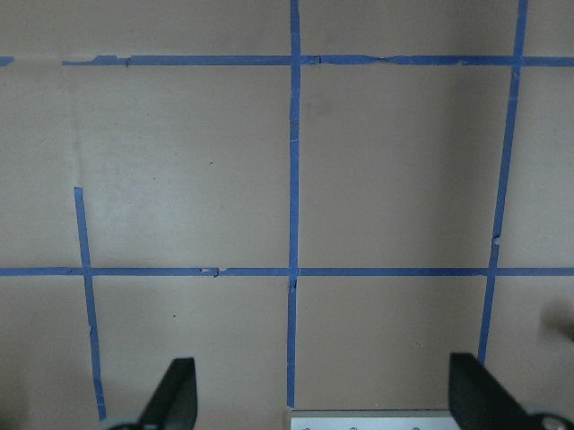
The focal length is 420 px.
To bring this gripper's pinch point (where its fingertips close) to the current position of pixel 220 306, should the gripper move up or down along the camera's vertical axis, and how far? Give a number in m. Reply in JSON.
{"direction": "down", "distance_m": 0.054}

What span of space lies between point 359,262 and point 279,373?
17.6 centimetres

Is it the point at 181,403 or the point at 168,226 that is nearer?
the point at 181,403

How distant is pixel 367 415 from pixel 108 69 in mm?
517

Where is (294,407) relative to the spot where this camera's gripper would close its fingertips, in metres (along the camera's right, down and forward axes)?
(-0.004, 0.192, 0.381)

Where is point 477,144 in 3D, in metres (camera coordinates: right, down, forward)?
(0.211, -0.079, 0.466)

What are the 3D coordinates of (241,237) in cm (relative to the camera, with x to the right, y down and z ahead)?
(-5.5, 2.7, 48.9)

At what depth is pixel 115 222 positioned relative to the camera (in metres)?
0.48

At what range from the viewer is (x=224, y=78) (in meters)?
0.45

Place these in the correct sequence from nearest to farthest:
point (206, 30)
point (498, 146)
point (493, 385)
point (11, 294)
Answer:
point (493, 385) < point (206, 30) < point (498, 146) < point (11, 294)

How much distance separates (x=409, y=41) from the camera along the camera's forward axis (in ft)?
1.45

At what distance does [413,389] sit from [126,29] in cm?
54.3

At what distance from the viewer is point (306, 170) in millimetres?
471

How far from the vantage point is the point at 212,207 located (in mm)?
480

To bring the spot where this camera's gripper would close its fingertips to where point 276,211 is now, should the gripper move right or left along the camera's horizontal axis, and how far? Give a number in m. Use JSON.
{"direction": "left", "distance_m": 0.026}

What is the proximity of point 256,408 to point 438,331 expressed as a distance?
0.825 ft

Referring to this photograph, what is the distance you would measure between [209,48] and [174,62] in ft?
0.13

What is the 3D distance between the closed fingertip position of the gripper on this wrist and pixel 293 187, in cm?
32.8

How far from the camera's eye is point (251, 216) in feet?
1.58

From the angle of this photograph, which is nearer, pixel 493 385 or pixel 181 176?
pixel 493 385

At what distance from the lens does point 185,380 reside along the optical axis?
0.13 meters

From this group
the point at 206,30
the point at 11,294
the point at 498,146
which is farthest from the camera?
the point at 11,294

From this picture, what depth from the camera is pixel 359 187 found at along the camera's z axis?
1.562 ft

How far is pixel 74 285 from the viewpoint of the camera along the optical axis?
502 millimetres

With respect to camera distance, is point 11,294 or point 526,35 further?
point 11,294

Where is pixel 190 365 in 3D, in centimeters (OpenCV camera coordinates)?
(-3.3, 5.1, 14.2)

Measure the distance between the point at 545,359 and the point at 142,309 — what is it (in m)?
0.51
